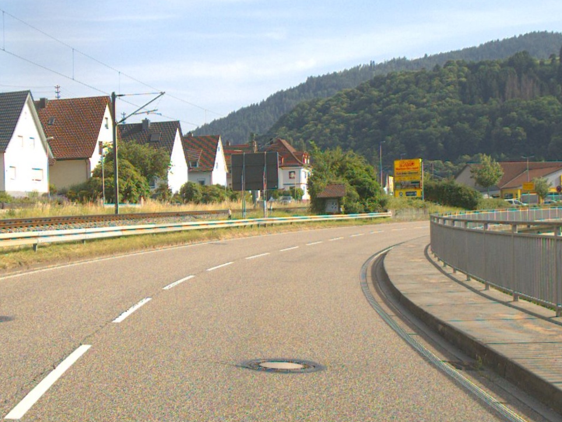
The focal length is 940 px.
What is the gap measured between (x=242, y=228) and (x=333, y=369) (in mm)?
40280

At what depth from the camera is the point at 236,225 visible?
163 ft

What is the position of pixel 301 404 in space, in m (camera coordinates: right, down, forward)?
(0.16, 1.48, 7.58)

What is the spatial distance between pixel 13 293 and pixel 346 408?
33.1 feet

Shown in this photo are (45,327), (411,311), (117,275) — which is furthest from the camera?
(117,275)

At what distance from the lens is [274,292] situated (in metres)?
18.0

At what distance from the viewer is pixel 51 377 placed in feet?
27.1

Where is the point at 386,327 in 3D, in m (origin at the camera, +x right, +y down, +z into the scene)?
(1.44, 1.52, 13.05)

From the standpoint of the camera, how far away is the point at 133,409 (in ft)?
23.2

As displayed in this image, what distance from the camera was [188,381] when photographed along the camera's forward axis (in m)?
8.38

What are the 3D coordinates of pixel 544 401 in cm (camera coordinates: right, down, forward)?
(221, 153, 811)

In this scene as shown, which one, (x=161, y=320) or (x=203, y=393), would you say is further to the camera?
(x=161, y=320)

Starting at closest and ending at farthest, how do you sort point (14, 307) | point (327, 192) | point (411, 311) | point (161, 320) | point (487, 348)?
1. point (487, 348)
2. point (161, 320)
3. point (14, 307)
4. point (411, 311)
5. point (327, 192)

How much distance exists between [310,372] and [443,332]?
403 cm

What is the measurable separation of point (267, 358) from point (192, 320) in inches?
135

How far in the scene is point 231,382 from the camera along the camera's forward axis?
854cm

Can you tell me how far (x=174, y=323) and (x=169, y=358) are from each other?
293cm

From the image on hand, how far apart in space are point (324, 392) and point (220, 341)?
9.88 feet

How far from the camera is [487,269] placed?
1714cm

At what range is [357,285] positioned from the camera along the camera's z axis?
2036 cm

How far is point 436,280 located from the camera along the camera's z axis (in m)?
19.6

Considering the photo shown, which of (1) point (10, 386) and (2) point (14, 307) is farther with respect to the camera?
(2) point (14, 307)

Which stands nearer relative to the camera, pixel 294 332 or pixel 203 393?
pixel 203 393
